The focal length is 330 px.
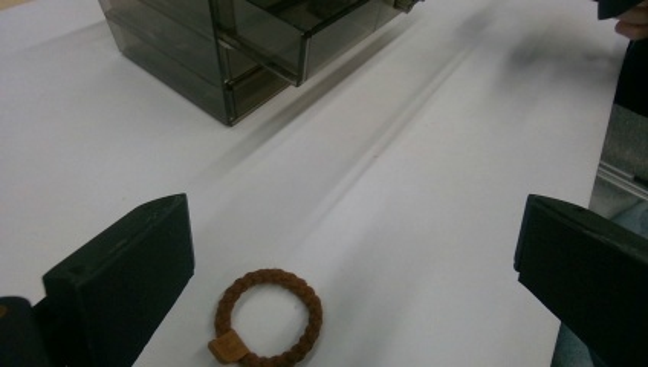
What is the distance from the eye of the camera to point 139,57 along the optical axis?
26.6 centimetres

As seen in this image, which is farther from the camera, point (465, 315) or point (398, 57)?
point (398, 57)

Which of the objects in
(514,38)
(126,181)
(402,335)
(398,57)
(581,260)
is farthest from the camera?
(514,38)

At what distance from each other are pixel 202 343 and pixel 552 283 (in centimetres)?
15.3

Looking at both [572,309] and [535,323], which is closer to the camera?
[572,309]

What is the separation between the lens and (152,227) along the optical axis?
0.070 meters

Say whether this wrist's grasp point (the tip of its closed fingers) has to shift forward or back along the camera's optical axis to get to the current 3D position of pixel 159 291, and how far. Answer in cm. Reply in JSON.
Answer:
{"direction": "back", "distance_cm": 4.1}

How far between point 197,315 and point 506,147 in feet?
0.856

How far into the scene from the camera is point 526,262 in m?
0.082

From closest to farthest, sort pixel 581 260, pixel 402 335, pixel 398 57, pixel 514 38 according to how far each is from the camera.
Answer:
pixel 581 260
pixel 402 335
pixel 398 57
pixel 514 38

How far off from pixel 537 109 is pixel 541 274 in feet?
0.960

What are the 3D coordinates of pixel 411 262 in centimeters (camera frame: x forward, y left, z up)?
(20.3, -5.5, -4.9)

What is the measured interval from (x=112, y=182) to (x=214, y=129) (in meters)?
0.077

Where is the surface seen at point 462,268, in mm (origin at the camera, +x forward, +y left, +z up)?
(204, -87, -53)

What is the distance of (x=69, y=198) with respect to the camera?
200mm

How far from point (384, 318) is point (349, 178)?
96 millimetres

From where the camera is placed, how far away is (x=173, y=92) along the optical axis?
26.5 centimetres

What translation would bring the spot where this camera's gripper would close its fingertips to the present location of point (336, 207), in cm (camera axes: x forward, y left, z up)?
(10.8, 0.1, -0.9)

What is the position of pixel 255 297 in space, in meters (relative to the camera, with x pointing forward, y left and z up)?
(0.179, 0.036, -0.062)

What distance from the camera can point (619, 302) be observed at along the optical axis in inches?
2.45

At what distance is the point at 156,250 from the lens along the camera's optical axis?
7.1cm

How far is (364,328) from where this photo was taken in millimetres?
177

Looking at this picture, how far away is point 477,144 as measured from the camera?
0.272 m

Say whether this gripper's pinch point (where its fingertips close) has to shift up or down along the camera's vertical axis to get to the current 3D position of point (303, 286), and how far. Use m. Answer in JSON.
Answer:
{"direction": "down", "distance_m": 0.050}

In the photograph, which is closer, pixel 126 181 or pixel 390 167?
pixel 126 181

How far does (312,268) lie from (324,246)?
0.016m

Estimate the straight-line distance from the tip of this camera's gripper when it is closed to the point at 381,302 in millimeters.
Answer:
98
